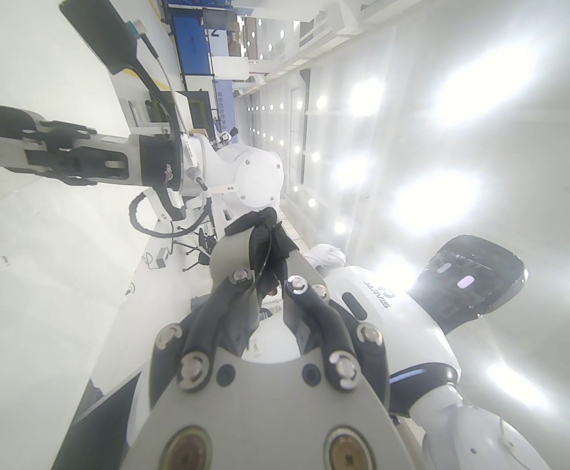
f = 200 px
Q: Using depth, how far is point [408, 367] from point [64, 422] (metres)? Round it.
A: 0.51 m
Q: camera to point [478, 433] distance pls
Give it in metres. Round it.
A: 0.28 m
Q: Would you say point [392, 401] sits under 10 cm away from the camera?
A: No
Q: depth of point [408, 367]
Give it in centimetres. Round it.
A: 35 cm
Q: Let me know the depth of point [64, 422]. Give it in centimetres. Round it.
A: 25 cm
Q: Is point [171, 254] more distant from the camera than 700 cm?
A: No
